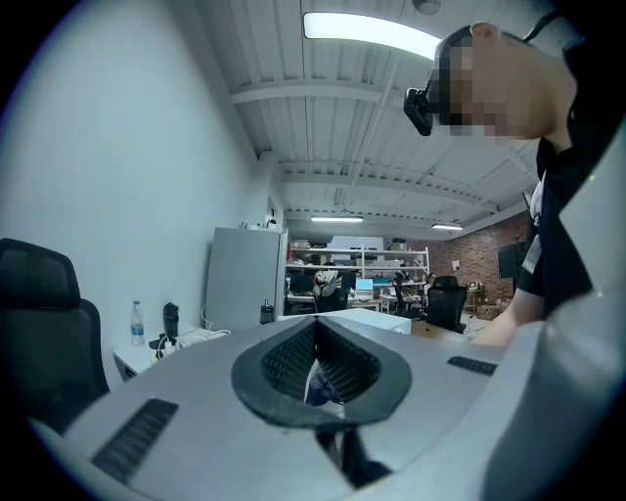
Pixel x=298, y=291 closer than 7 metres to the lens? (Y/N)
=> Y
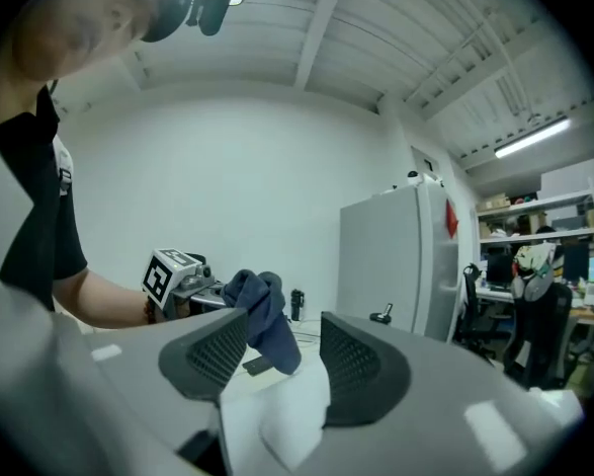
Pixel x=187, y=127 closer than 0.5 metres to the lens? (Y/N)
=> N
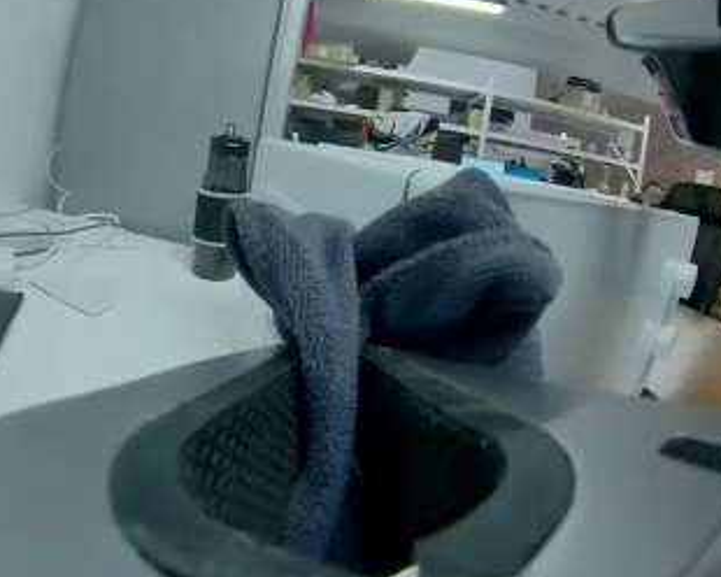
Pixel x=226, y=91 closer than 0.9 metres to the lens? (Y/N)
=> Y
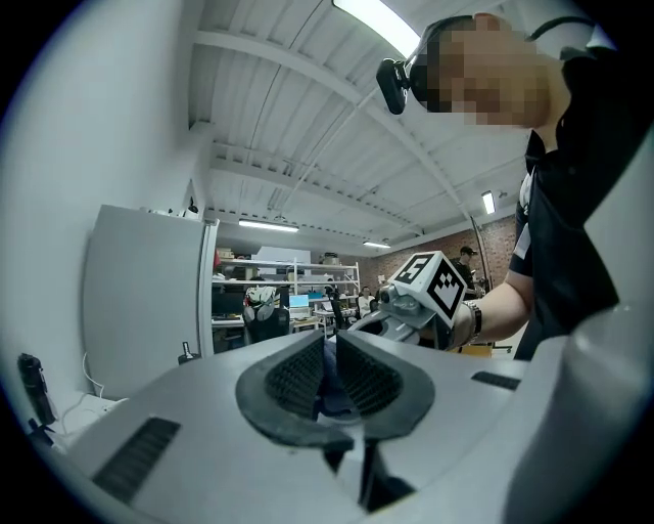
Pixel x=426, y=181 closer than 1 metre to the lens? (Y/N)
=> N
